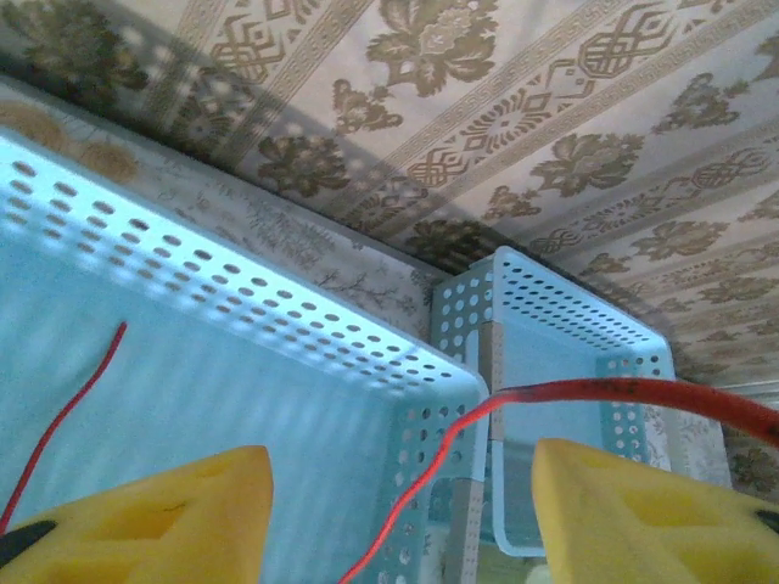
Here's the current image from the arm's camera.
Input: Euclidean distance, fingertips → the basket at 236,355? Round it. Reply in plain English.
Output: From the end effector fingertips to the basket at 236,355 it is 22 cm.
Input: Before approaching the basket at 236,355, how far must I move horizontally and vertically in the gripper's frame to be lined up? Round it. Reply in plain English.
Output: The in-plane displacement from the gripper axis to the basket at 236,355 amounts to 10 cm left and 9 cm down.
